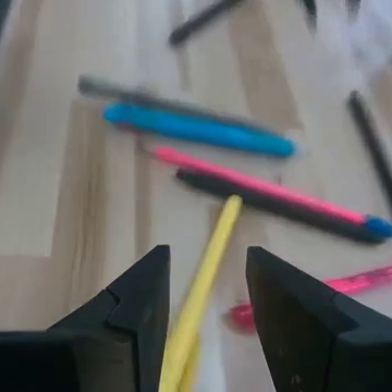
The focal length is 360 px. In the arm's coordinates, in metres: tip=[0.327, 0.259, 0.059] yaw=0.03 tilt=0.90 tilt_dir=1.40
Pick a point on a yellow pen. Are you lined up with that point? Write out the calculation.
Yellow pen: pixel (203, 274)
Where the gripper would land if lowered straight down: (157, 314)
Offset right in the image ≈ 0.023 m
Offset up in the image ≈ 0.021 m
Image right, in the arm's axes = (cos(yaw), sin(yaw)) = (cos(0.03), sin(0.03)) = (1.000, 0.030)
Image up, in the arm's axes = (-sin(yaw), cos(yaw)) = (-0.030, 1.000)
Move = offset right × image right + offset up × image up = 0.023 × (1.000, 0.030) + 0.021 × (-0.030, 1.000) = (0.022, 0.022) m
Target = tip + move = (0.327, 0.259) + (0.022, 0.022) = (0.349, 0.281) m
Length of the move = √(0.022² + 0.022²) = 0.031 m
Lined up (within 0.02 m)? 0.031 ≥ 0.02, so no
